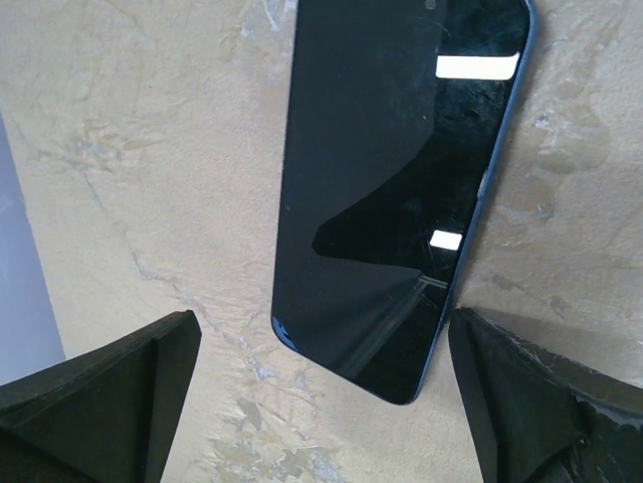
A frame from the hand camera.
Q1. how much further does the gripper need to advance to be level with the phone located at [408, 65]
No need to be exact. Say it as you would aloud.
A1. Four centimetres.

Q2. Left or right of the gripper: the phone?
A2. Right.

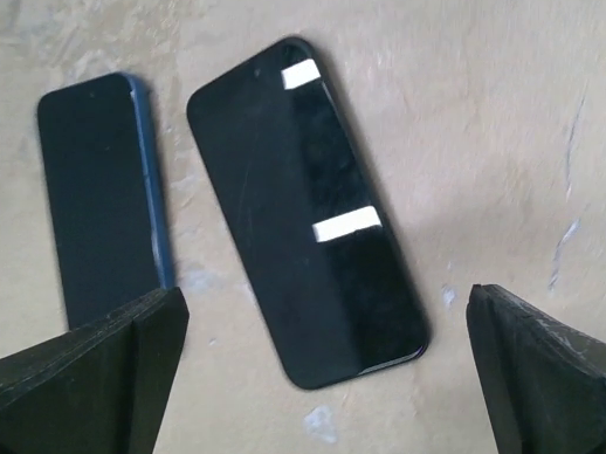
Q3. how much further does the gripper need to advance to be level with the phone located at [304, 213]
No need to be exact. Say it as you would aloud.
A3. Seven centimetres.

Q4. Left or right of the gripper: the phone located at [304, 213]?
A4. Left.

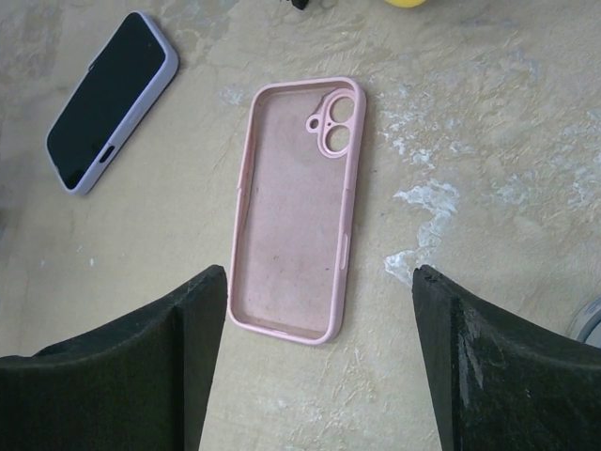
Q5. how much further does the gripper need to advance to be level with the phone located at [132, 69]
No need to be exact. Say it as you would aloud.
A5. Twenty-one centimetres.

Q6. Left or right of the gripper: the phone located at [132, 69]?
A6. Left.

